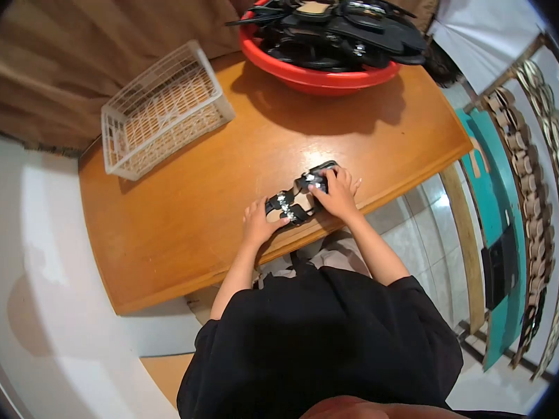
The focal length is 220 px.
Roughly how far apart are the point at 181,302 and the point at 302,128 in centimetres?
122.9

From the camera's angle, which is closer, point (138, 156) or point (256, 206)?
point (256, 206)

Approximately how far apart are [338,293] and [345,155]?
38.5cm

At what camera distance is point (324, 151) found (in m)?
0.58

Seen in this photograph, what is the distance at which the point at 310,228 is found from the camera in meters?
0.57

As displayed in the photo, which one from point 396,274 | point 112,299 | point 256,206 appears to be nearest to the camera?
point 396,274

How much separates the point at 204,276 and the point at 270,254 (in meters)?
0.21

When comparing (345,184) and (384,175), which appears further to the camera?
(384,175)

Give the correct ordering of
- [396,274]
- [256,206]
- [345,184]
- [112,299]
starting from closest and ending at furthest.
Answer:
[396,274] < [345,184] < [256,206] < [112,299]

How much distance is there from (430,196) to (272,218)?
4.148 feet

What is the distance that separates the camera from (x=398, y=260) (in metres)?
0.38

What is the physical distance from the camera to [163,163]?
0.63 metres

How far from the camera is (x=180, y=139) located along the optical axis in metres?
0.60

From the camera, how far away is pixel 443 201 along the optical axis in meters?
1.17

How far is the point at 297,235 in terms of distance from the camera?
1.880 feet

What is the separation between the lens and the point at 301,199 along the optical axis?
0.54m

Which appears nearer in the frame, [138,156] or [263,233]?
[263,233]

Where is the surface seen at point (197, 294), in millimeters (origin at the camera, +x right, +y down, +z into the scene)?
(-513, 539, 1217)

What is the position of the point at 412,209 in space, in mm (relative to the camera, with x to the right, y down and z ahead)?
(881, 2, 1225)

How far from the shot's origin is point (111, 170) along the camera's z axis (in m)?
0.50

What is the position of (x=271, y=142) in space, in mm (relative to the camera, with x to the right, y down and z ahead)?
(-22, -194, 598)

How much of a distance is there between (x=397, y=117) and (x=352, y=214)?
0.38 m

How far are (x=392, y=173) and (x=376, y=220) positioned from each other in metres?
0.89
